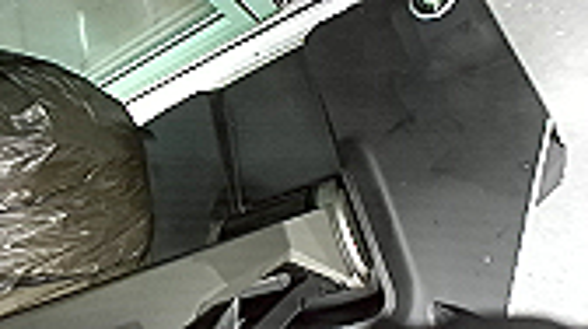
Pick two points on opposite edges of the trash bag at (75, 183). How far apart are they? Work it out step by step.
True span ≈ 21.0 cm
Edges: (75, 75), (75, 278)
Apparent span = 278 - 75 = 203 px
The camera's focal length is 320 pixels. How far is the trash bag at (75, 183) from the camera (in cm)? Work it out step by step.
Distance from the camera = focal length × true span / apparent span = 320 × 21.0 / 203 = 33.1 cm
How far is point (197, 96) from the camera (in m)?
0.577
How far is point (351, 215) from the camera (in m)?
0.360
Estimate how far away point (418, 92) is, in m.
0.413
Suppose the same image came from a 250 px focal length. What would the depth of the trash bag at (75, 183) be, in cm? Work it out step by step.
Distance from the camera = focal length × true span / apparent span = 250 × 21.0 / 203 = 25.9 cm
